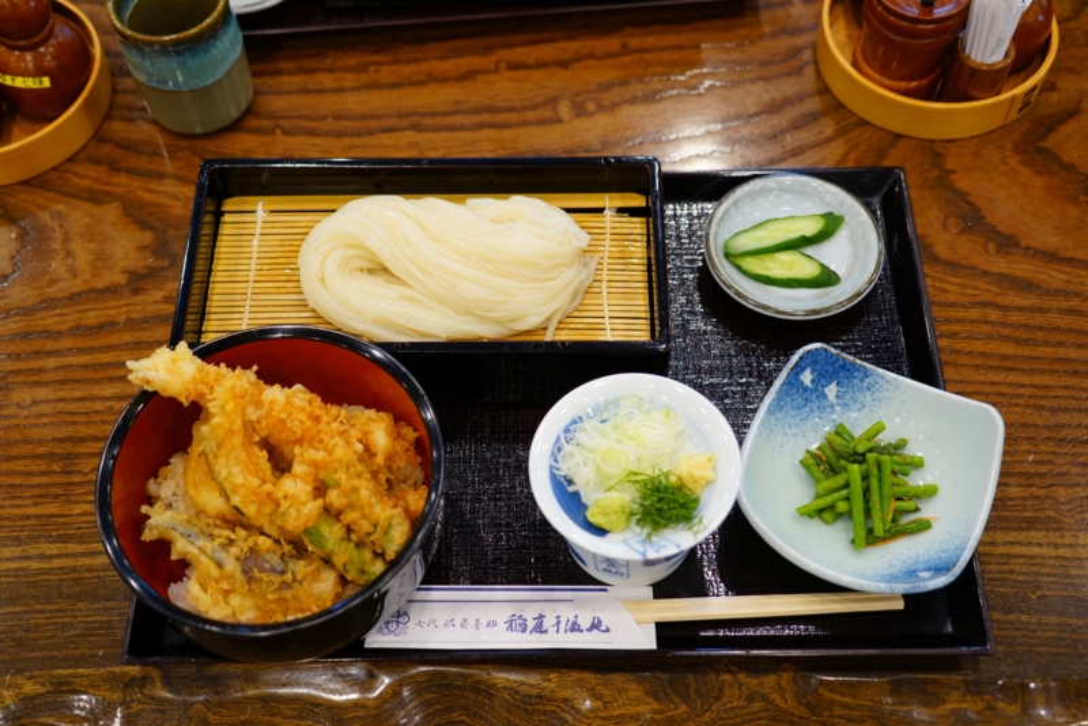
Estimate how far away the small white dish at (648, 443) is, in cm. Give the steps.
Opposite edges: (528, 475), (740, 475)
Actual span ~ 10.2 cm
Apparent span = 740 - 528 = 212 px
Focal length ~ 1240 px
Depth = focal length * actual span / apparent span = 1240 * 10.2 / 212 = 59.7 cm
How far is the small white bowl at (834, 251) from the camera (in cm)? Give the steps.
Opposite edges: (704, 246), (883, 246)
Actual span ~ 9.9 cm
Apparent span = 883 - 704 = 179 px
Depth = focal length * actual span / apparent span = 1240 * 9.9 / 179 = 68.6 cm
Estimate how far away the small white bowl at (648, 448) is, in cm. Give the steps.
Opposite edges: (528, 473), (740, 473)
Actual span ~ 10.2 cm
Apparent span = 740 - 528 = 212 px
Depth = focal length * actual span / apparent span = 1240 * 10.2 / 212 = 59.7 cm
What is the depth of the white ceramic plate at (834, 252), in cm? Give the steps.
Opposite edges: (705, 246), (883, 246)
Actual span ~ 9.9 cm
Apparent span = 883 - 705 = 178 px
Depth = focal length * actual span / apparent span = 1240 * 9.9 / 178 = 69.0 cm
